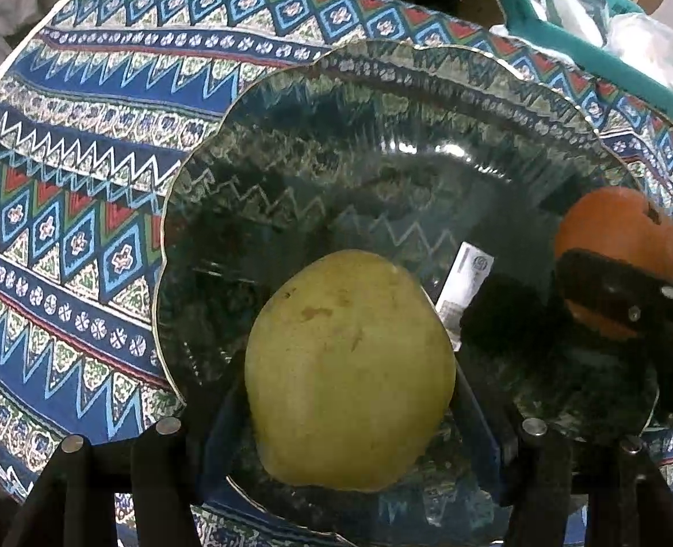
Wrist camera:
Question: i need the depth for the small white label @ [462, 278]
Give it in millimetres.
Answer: 176 millimetres

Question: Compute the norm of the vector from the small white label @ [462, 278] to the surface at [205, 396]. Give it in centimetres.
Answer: 14.0 centimetres

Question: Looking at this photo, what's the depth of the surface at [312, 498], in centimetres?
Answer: 10.9 centimetres

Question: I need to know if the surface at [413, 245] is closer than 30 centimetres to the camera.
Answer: Yes

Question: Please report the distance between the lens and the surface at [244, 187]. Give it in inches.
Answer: 7.3 inches

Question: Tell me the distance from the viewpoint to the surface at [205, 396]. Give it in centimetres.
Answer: 8.3 centimetres

